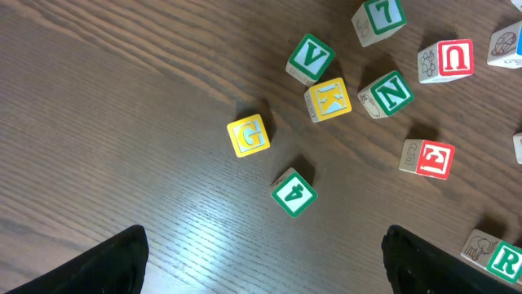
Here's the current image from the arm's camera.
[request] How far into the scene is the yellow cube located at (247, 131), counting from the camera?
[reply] I'd estimate 22.5 cm.
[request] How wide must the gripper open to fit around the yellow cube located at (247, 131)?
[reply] My estimate is 3.0 cm.
